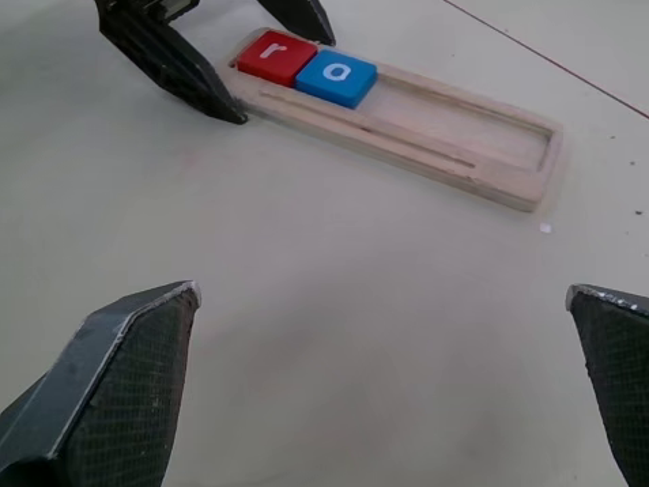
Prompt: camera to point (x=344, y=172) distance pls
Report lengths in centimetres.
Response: 23.3 cm.

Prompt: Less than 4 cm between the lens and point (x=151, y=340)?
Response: No.

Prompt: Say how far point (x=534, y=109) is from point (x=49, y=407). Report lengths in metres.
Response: 0.248 m.

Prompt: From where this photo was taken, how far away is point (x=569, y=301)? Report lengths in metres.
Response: 0.103 m.

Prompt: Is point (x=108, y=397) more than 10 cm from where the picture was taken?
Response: No.

